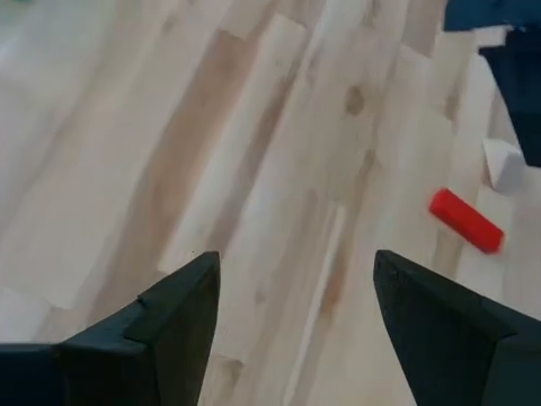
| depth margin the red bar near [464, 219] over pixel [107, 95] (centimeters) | 5 |
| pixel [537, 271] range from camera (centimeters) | 37 |
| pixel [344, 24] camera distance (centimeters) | 39 |
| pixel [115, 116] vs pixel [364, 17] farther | pixel [364, 17] |
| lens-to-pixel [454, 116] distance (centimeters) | 39 |
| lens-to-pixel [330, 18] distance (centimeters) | 38 |
